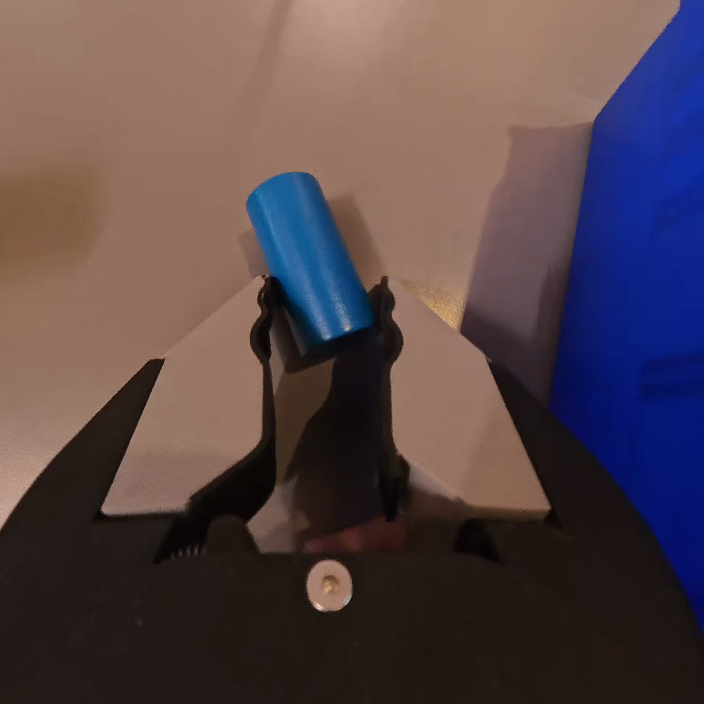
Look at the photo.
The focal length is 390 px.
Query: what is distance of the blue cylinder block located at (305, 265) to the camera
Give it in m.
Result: 0.126
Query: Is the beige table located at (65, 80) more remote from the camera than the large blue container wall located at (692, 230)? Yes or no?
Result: yes
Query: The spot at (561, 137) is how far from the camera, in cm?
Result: 17.5
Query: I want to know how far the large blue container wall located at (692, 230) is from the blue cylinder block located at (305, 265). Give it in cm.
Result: 10.1
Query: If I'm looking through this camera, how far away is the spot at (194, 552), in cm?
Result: 6.8
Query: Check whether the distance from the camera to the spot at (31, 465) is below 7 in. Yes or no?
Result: yes
